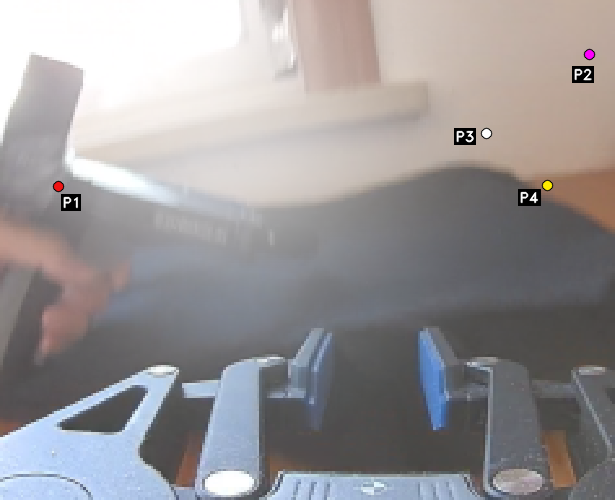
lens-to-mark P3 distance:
463 millimetres
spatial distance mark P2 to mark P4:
150 millimetres
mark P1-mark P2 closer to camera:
mark P1
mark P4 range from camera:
446 millimetres
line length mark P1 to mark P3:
404 millimetres
